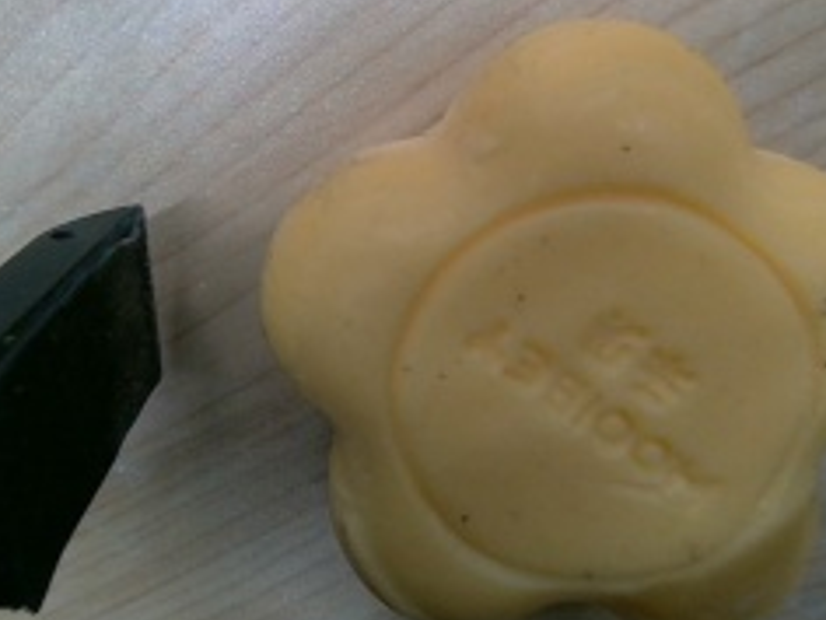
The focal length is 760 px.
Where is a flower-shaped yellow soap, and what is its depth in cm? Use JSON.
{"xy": [593, 306], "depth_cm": 6.2}
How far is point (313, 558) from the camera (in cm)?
11.0
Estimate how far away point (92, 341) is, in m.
0.076
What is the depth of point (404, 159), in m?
0.065
